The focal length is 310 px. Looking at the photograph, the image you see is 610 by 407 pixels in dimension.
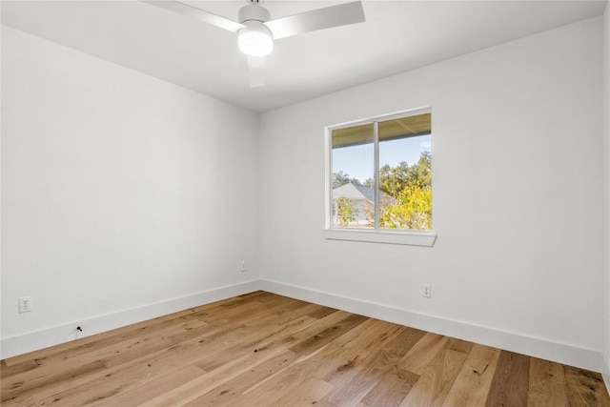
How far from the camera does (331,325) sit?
9.75 feet

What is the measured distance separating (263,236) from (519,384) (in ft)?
10.1

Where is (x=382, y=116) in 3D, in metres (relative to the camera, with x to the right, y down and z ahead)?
(0.80, -0.89, 3.22)

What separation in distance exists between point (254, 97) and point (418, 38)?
1.97m

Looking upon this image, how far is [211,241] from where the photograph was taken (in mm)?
3715

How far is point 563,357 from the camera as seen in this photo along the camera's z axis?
2.21 meters

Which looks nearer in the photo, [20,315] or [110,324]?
[20,315]

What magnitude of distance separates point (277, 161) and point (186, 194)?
48.7 inches

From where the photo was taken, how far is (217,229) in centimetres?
379

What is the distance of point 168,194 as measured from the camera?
130 inches

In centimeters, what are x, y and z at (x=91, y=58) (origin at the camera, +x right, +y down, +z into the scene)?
(-184, -125, 271)

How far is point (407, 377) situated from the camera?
80.4 inches

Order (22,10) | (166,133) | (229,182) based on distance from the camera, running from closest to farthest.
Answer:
1. (22,10)
2. (166,133)
3. (229,182)

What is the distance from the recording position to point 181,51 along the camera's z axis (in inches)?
103

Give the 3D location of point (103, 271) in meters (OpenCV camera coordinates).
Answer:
(-1.80, 0.60, 2.79)

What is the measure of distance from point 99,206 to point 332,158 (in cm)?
240

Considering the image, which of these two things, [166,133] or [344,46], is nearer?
[344,46]

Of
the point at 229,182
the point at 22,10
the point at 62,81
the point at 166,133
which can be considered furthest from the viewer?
the point at 229,182

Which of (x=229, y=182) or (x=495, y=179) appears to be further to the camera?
(x=229, y=182)

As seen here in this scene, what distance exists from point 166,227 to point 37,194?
1.10 m

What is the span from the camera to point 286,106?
13.1 feet

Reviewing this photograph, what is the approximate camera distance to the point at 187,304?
3422mm

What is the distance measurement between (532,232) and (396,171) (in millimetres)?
1262
